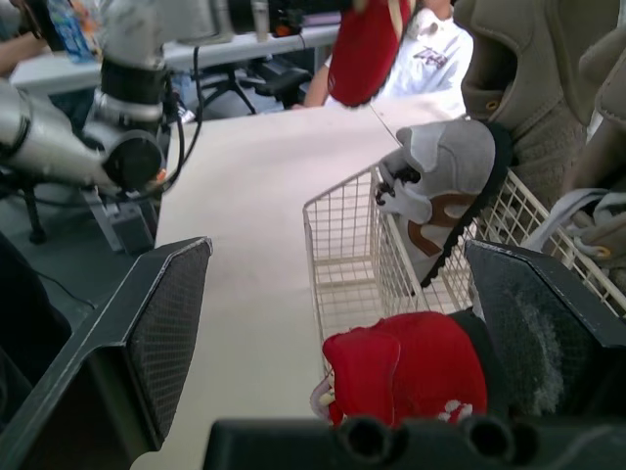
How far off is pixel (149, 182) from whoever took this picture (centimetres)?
Approximately 40.4 cm

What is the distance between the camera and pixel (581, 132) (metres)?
Approximately 0.228 m

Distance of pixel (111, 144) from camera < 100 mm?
No

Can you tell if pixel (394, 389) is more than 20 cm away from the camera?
No

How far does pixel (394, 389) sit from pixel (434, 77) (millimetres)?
Approximately 1034 mm

